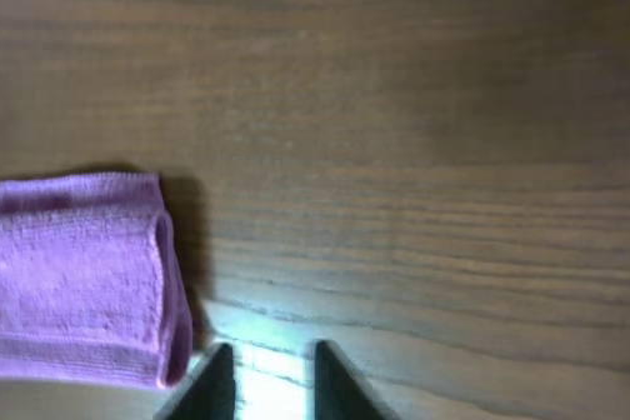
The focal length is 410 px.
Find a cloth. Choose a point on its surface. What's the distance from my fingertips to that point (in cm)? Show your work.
Where the fingertips would meet: at (268, 372), depth ≈ 9.5 cm
Cloth: at (21, 281), depth ≈ 24.2 cm
Forward = object depth - fingertip depth = 24.2 - 9.5 = 14.7 cm
Right of the fingertips ≈ -14.8 cm
Down from the fingertips ≈ 0.0 cm
Total distance = √(forward² + right² + down²) = √(14.7² + (-14.8)² + 0.0²) = 20.9 cm
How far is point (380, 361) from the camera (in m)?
0.19
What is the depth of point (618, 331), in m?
0.16
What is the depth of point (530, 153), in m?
0.16
